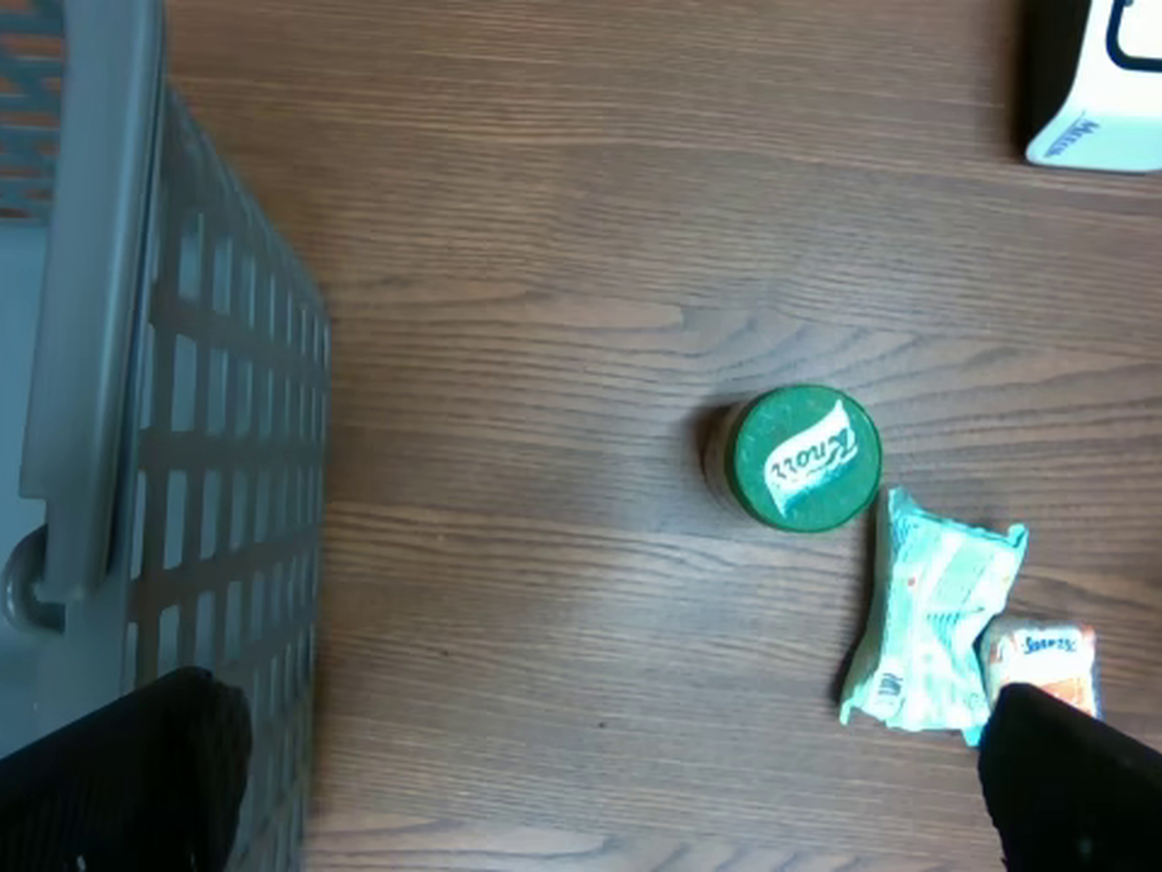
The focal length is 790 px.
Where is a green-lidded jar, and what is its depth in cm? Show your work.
Position in the image: (792, 451)
Edges: (792, 386), (792, 531)
Apparent size = 531 − 386 = 145 px
Physical size ≈ 6.2 cm
Distance from the camera = focal length × physical size ÷ apparent size = 790 × 6.2 ÷ 145 = 33.8 cm
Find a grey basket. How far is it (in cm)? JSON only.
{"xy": [78, 325], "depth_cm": 14.8}
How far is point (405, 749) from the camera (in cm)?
41.4
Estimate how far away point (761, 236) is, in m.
0.430
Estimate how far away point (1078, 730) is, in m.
0.078
